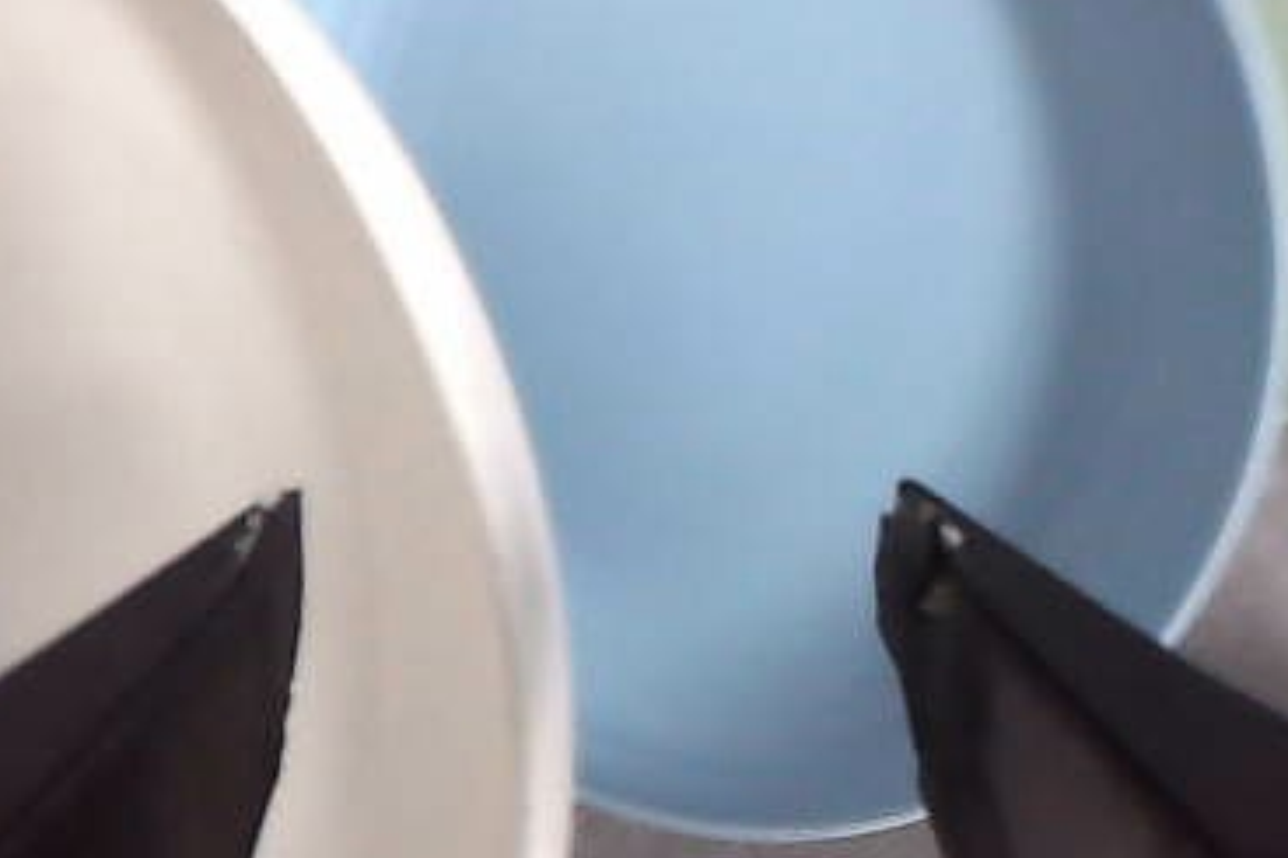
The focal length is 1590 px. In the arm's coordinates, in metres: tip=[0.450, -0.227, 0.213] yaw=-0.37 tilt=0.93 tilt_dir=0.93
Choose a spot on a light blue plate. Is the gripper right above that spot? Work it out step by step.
Light blue plate: at (824, 78)
Where the gripper would land: (527, 607)
Gap right in the image ≈ 0.067 m
Gap up in the image ≈ 0.112 m
Image right, in the arm's axes = (cos(yaw), sin(yaw)) = (cos(-0.37), sin(-0.37)) = (0.932, -0.362)
Image up, in the arm's axes = (-sin(yaw), cos(yaw)) = (0.362, 0.932)
Move = gap right × image right + gap up × image up = 0.067 × (0.932, -0.362) + 0.112 × (0.362, 0.932) = (0.103, 0.080) m
New position = tip + move = (0.450, -0.227) + (0.103, 0.080) = (0.553, -0.147) m
Distance to move = √(0.103² + 0.080²) = 0.130 m
Lined up (within 0.02 m)? 0.130 ≥ 0.02, so no
